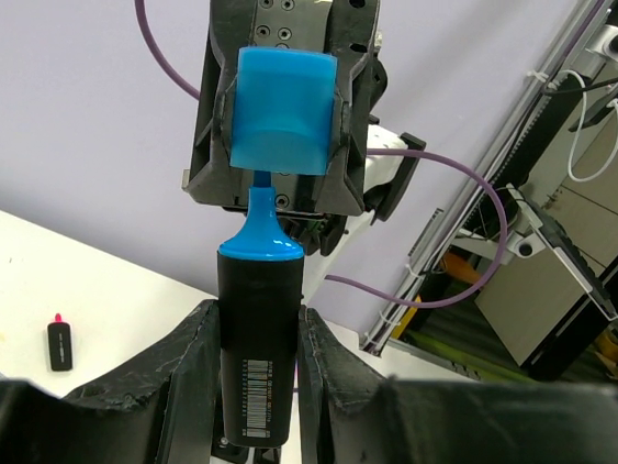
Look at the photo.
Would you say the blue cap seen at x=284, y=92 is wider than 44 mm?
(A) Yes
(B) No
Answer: (B) No
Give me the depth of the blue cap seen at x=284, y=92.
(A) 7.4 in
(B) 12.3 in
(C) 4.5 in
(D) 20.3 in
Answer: (C) 4.5 in
